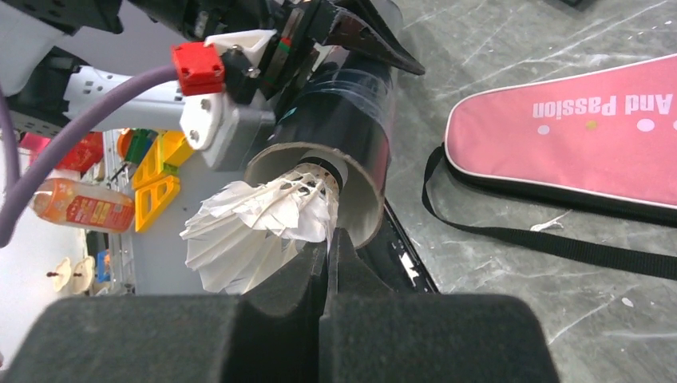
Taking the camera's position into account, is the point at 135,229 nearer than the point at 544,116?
No

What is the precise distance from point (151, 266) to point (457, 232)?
0.569 m

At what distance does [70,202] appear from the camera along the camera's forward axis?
2.052 feet

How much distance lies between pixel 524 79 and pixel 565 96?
0.057m

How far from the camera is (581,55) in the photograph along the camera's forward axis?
1.168ft

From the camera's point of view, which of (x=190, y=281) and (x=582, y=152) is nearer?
(x=582, y=152)

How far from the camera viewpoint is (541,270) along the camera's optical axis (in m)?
0.321

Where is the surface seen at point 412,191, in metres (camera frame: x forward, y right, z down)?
(0.414, 0.081, 0.002)

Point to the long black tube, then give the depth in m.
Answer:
[351, 104], 0.184 m

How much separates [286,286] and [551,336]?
314mm

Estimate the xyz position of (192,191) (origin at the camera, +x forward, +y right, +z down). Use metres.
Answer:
(0.647, -0.285, 0.004)

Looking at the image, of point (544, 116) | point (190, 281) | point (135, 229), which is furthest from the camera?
point (135, 229)

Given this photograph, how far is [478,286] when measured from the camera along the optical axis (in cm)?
34.5

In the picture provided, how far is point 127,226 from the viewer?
2.343ft

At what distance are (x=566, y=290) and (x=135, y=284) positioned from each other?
2.319 feet

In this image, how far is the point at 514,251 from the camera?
337 mm

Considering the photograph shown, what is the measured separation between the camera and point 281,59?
0.674 ft

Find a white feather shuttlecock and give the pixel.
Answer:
(255, 228)

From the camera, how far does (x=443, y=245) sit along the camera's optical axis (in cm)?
37.6
